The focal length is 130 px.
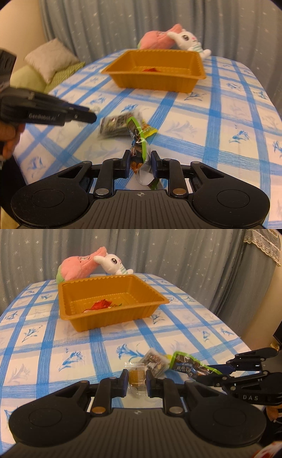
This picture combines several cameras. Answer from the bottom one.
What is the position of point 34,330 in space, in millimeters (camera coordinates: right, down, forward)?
(-276, -32, 258)

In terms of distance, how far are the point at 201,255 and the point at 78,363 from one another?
47.19 inches

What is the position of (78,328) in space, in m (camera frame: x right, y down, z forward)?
(-0.139, -0.033, 0.272)

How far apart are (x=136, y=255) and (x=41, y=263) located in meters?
0.564

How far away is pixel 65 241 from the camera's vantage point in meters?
0.474

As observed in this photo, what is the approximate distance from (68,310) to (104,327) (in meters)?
0.102

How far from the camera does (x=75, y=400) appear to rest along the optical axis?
6.5cm

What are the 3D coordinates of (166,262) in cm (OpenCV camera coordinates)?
(19.0, -57.7, 80.7)

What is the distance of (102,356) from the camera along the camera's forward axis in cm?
24.7

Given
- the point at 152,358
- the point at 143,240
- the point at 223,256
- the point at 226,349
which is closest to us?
the point at 152,358

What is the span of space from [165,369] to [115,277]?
0.355 meters

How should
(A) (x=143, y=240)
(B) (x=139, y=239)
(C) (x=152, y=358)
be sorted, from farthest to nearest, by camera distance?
(A) (x=143, y=240), (B) (x=139, y=239), (C) (x=152, y=358)

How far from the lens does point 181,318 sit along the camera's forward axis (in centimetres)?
40.3

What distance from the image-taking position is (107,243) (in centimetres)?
55.4

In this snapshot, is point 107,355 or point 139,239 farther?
point 139,239

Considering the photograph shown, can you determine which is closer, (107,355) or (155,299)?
(107,355)

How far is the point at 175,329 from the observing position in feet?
1.156

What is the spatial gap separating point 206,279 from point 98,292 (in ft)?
3.436

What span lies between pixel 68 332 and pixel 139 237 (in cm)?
67.5

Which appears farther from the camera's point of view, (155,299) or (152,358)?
(155,299)

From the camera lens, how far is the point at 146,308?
32.8 centimetres

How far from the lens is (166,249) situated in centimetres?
73.3

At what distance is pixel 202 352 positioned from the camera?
0.299 meters
